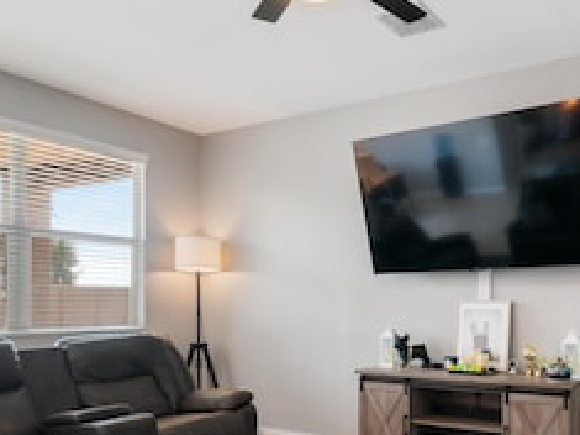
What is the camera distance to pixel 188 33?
3.78 m

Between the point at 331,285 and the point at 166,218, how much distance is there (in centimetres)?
174

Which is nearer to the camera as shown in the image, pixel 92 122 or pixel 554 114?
pixel 554 114

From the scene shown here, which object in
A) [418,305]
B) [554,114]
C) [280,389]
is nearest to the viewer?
[554,114]

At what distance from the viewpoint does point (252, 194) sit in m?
5.27

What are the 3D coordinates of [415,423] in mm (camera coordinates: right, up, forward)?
(842, -1379, 3388)

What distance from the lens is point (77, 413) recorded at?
3.29m

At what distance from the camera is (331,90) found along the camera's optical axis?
4.39 metres

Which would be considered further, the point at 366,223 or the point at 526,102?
the point at 366,223

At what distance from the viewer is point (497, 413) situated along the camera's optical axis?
129 inches

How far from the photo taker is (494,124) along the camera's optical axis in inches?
132

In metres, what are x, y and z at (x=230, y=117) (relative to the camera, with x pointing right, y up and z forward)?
(-0.39, 0.81, 5.26)

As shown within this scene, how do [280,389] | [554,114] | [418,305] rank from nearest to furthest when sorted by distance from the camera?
[554,114] → [418,305] → [280,389]

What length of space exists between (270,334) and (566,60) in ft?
10.7

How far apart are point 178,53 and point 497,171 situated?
2189 mm

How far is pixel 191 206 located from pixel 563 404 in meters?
3.98

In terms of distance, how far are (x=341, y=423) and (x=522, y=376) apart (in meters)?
1.75

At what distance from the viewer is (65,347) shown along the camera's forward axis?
3.91 meters

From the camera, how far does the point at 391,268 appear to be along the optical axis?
4.02m

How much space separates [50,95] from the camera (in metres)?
4.96

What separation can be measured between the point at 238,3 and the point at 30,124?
2.20m

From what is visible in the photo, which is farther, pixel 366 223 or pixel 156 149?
pixel 156 149

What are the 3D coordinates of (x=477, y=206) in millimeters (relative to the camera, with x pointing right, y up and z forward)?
(1264, 78, 3471)
